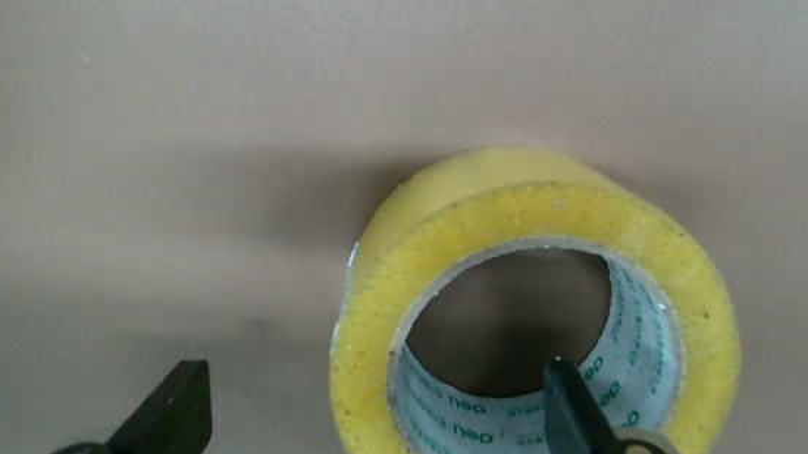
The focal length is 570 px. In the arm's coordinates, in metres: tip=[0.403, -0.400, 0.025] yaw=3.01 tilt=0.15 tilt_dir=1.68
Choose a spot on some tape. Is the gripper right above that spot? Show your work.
Tape: at (425, 441)
Going straight down, the gripper lands at: (378, 373)
Gap right in the picture ≈ 0.012 m
Gap up in the picture ≈ -0.015 m
Picture right, in the arm's axes = (cos(yaw), sin(yaw)) = (cos(3.01), sin(3.01)) = (-0.991, 0.131)
Picture up, in the arm's axes = (-sin(yaw), cos(yaw)) = (-0.131, -0.991)
Move = gap right × picture right + gap up × picture up = 0.012 × (-0.991, 0.131) + (-0.015) × (-0.131, -0.991) = (-0.010, 0.016) m
Goal = tip + move = (0.403, -0.400) + (-0.010, 0.016) = (0.393, -0.384) m
Distance to move = √((-0.010)² + 0.016²) = 0.019 m
Lined up (within 0.02 m)? 0.019 < 0.02, so yes
